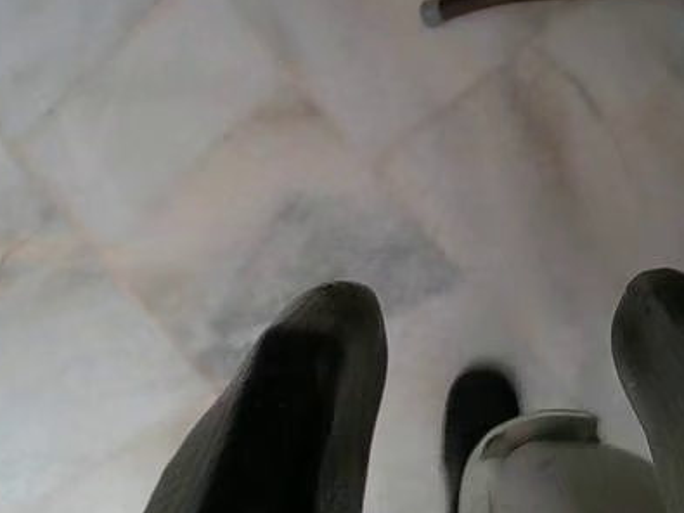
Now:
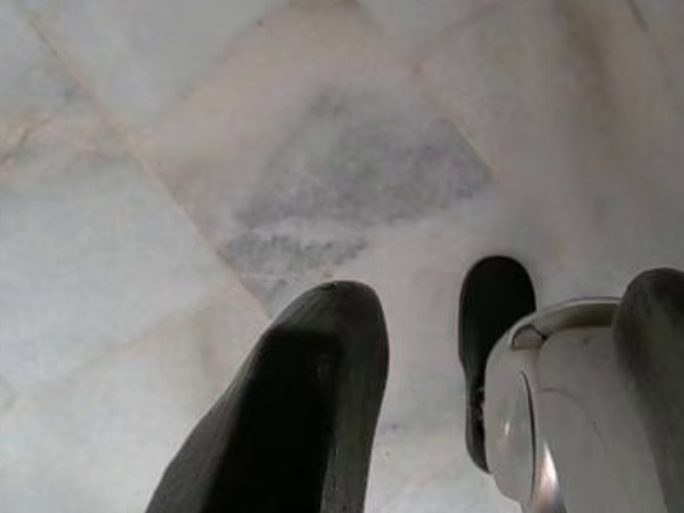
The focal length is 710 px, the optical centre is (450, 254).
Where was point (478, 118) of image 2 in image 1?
[442, 216]
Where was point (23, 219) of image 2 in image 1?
[2, 339]
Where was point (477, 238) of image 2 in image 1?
[447, 335]
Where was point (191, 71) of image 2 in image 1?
[162, 187]
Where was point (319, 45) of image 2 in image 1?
[284, 155]
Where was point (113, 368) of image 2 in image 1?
[91, 484]
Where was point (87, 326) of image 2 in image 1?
[65, 443]
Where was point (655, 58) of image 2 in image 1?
[612, 146]
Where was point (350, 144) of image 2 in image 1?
[318, 248]
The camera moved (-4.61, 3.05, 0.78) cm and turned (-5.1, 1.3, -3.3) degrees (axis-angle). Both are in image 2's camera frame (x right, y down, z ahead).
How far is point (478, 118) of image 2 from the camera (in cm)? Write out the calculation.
Same point in image 1: (442, 216)
Lens distortion: small
Corrected for the turn = (442, 216) rotated by (5.1, -1.3, 3.3) degrees = (430, 151)
Disparity in x = 430 - 478 = -48 px
Pixels from centre = 430 - 450 = -20 px
Depth = (focal length * move right - pixels from centre * move ahead) / disparity = (710 * (-4.61) - (-20) * 0.78) / (-48) = (-3273.1 - (-15.6)) / (-48) = -3257.5 / (-48) = 67.9 cm
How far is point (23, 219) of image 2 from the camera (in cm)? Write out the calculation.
Same point in image 1: (2, 339)
Lens distortion: small
Corrected for the turn = (2, 339) rotated by (5.1, -1.3, 3.3) degrees = (-21, 250)
Disparity in x = -21 - 23 = -44 px
Pixels from centre = -21 - 450 = -471 px
Depth = (focal length * move right - pixels from centre * move ahead) / disparity = (710 * (-4.61) - (-471) * 0.78) / (-44) = (-3273.1 - (-367.38)) / (-44) = -2905.72 / (-44) = 66.0 cm
